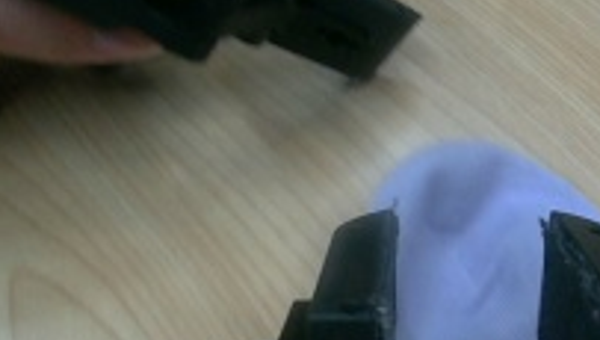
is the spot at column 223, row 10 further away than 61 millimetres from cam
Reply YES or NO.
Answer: YES
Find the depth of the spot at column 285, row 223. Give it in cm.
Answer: 16.7 centimetres.
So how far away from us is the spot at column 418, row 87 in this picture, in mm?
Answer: It's about 188 millimetres away.
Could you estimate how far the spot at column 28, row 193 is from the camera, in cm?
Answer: Looks like 18.4 centimetres.
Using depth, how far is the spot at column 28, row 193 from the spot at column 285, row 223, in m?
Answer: Around 0.070 metres.
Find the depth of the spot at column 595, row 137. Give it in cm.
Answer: The spot at column 595, row 137 sits about 16.9 centimetres away.
